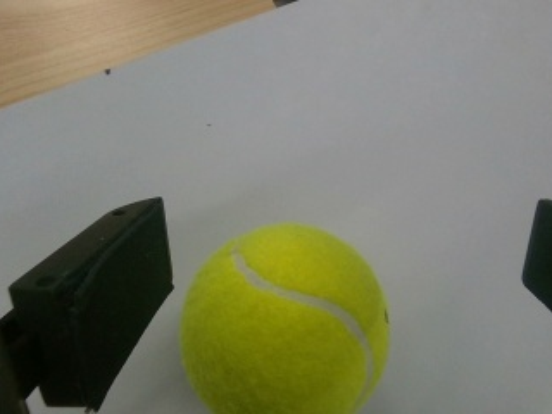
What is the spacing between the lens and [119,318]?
7.6cm

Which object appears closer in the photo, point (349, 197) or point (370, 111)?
point (349, 197)

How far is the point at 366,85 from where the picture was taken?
8.55 inches

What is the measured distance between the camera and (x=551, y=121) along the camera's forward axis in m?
0.232

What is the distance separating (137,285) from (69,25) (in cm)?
19.5

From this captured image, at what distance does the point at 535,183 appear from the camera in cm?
21.0

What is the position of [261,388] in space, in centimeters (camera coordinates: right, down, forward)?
(-0.3, 4.5, 9.3)

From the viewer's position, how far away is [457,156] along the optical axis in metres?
0.208

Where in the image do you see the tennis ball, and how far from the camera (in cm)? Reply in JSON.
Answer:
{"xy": [285, 318], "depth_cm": 9.5}

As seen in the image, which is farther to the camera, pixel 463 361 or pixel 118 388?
pixel 463 361

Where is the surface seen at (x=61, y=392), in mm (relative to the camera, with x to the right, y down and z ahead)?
(-36, 31, 66)

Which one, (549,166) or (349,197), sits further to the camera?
(549,166)

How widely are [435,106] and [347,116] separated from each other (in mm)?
60

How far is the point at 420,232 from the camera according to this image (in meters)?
0.185

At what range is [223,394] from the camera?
97mm

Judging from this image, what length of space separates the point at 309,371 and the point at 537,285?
0.060m

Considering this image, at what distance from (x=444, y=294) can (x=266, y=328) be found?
11.6 cm

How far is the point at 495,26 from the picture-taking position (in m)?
0.259
